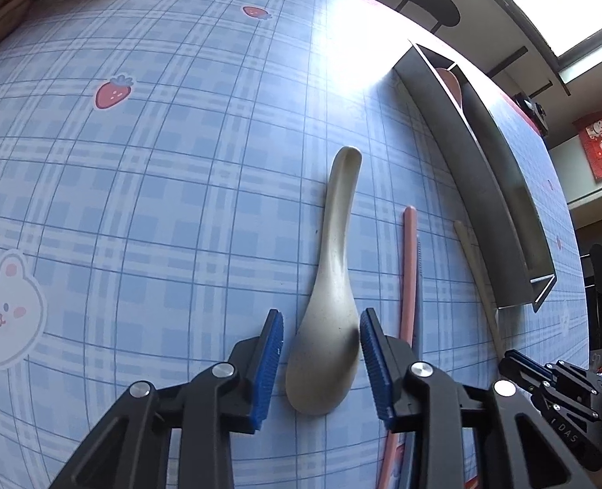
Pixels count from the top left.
Q1. Compared to the blue plaid tablecloth located at (140, 185), how much farther from the lens is the beige chopstick located at (477, 267)?
A1. 7.6 centimetres

Q2. how far away is the beige spoon located at (329, 304) from the pink chopstick located at (409, 267)
A2. 6.8 centimetres

Q3. Tell me how far into the scene the beige spoon located at (329, 304) sits, measured from the camera.
A3. 12.7 centimetres

Q4. Which of the pink chopstick located at (409, 267) or the metal tray located at (468, 163) is the shorter distance from the camera?
A4. the pink chopstick

Q5. From where the camera sits, does pixel (175, 292) lie nearer than pixel (322, 47)? Reply YES or NO.
A5. YES

Q6. Find the distance between pixel (184, 63) and the camera.
A6. 15.2 centimetres

Q7. how far away is the blue chopstick located at (418, 304) from the camera in this shot
A7. 16.3 centimetres

Q8. Identify the one closer to the camera: pixel (322, 251) or pixel (119, 213).
A8. pixel (119, 213)

